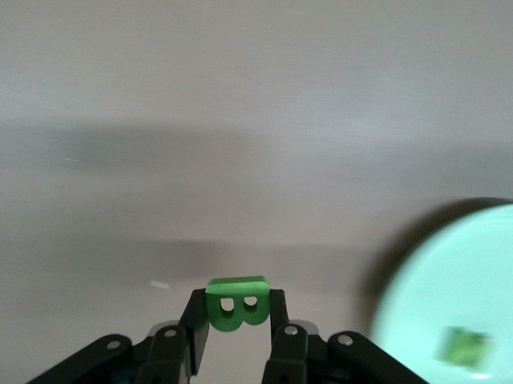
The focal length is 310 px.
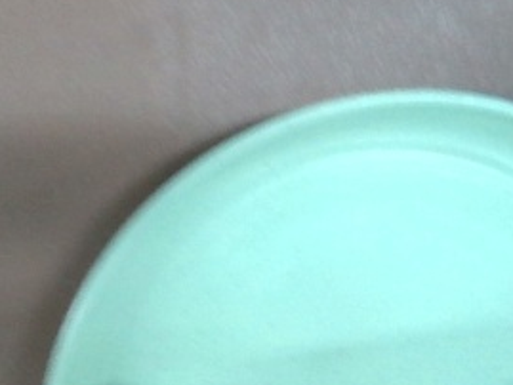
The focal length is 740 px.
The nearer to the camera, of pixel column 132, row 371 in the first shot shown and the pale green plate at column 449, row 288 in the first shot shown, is pixel column 132, row 371 in the first shot shown.
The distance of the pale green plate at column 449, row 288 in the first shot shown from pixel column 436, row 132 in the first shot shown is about 12.0cm.
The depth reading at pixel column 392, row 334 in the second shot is 21.7cm.
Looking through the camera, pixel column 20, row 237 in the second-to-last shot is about 21.7cm away.
